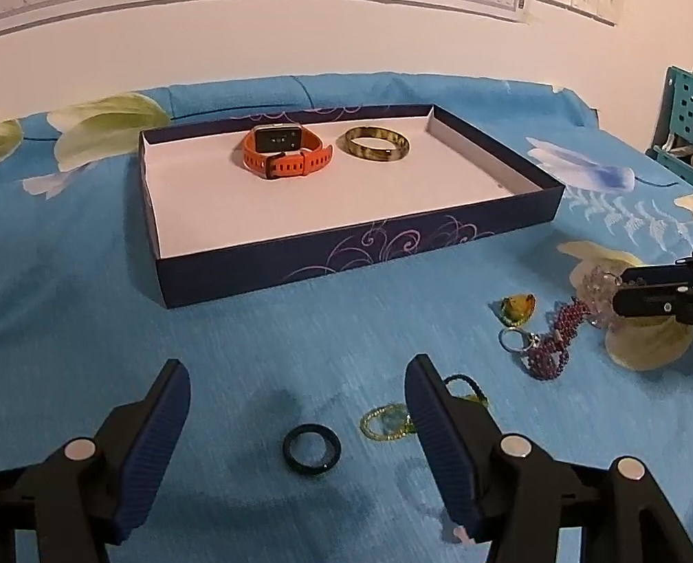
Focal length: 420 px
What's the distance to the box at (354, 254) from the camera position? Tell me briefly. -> Depth: 9.3 inches.
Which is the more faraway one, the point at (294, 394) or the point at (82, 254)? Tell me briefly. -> The point at (82, 254) is further.
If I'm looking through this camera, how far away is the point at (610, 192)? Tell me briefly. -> That's 14.9 inches.
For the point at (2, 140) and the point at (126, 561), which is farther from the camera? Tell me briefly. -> Probably the point at (2, 140).
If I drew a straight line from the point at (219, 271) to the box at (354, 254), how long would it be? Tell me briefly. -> Around 3.0 inches.
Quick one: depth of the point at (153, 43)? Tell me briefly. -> 13.1 inches, roughly.
